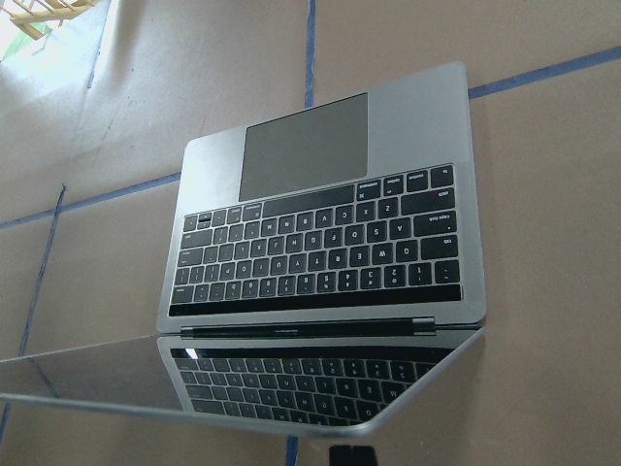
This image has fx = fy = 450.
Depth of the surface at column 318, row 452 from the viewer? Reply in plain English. The depth is 32.6 cm.
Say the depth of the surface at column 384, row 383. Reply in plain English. 15.6 cm from the camera.
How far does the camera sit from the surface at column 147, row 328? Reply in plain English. Its depth is about 45.7 cm.
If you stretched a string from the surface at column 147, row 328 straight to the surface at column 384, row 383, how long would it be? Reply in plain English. Just about 36.0 cm.
